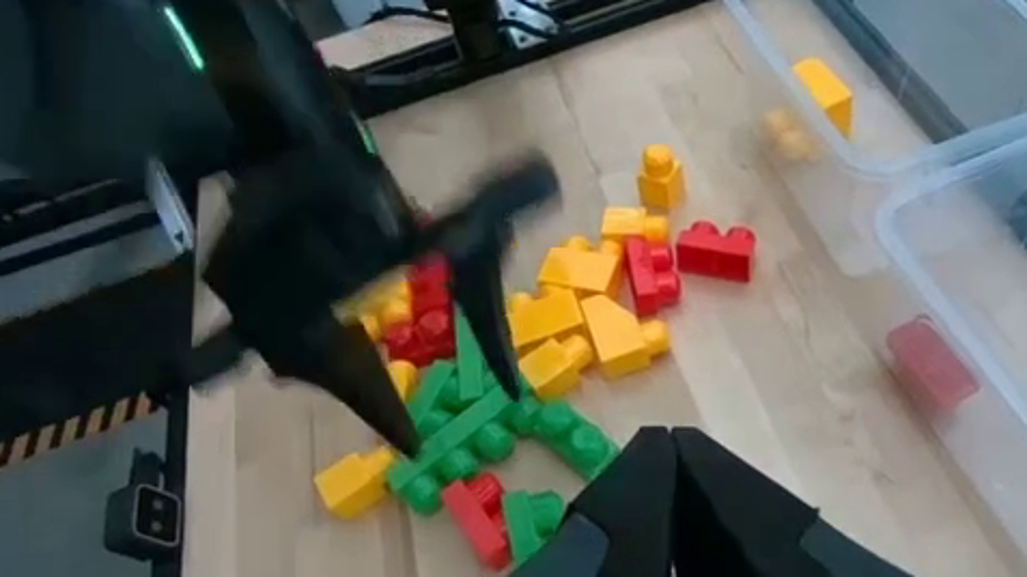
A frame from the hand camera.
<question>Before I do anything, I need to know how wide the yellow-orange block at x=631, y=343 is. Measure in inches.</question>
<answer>It measures about 2.1 inches.</answer>
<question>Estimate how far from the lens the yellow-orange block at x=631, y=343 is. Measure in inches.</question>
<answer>I'd estimate 21.4 inches.</answer>
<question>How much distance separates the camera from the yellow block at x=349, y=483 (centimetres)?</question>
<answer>It's about 51.8 centimetres away.</answer>
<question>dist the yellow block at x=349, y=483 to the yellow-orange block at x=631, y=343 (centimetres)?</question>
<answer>Somewhere around 23.8 centimetres.</answer>
